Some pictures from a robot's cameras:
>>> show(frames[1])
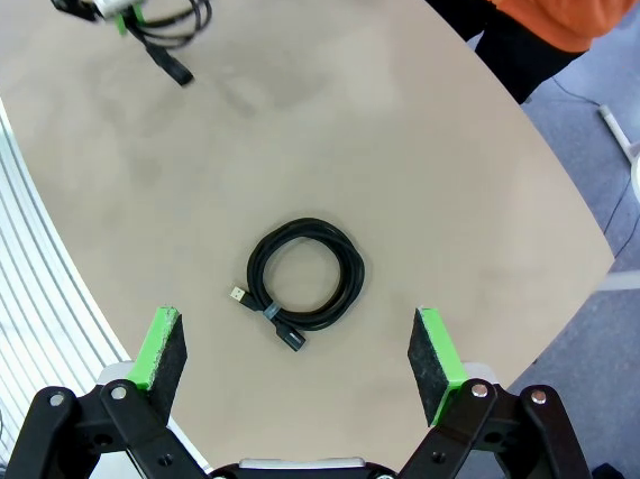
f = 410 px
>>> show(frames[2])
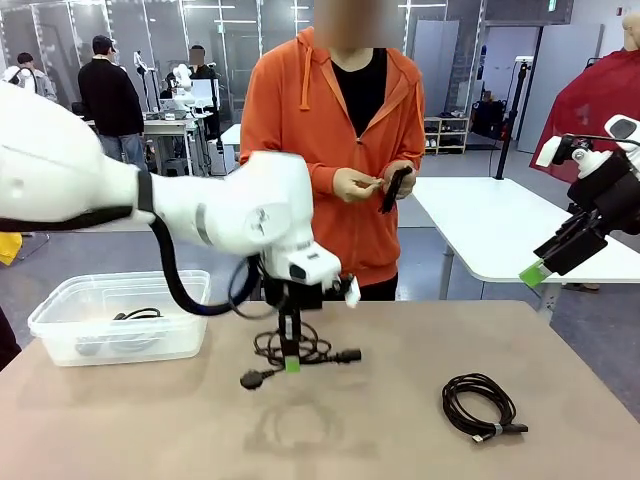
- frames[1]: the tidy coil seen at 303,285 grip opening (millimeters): 117
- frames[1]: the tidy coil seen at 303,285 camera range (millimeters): 448
